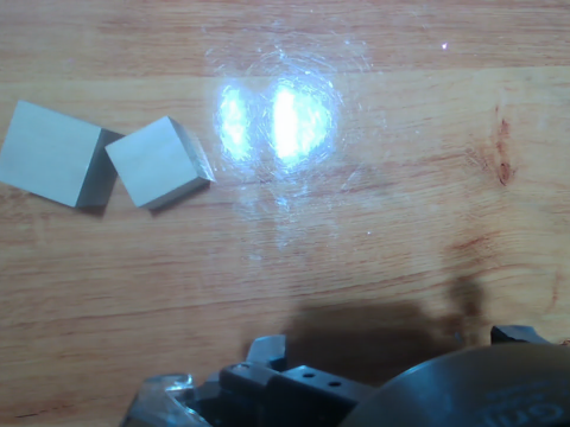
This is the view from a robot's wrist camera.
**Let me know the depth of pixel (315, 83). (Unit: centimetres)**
It's roughly 42.4 cm from the lens.

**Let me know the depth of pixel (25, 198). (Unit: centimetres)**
It's roughly 43.1 cm from the lens.

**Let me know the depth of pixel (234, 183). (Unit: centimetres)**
It's roughly 42.7 cm from the lens.

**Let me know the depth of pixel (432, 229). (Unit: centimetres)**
It's roughly 42.5 cm from the lens.

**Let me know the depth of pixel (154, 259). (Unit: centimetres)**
It's roughly 43.0 cm from the lens.

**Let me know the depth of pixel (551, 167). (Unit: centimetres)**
It's roughly 42.2 cm from the lens.

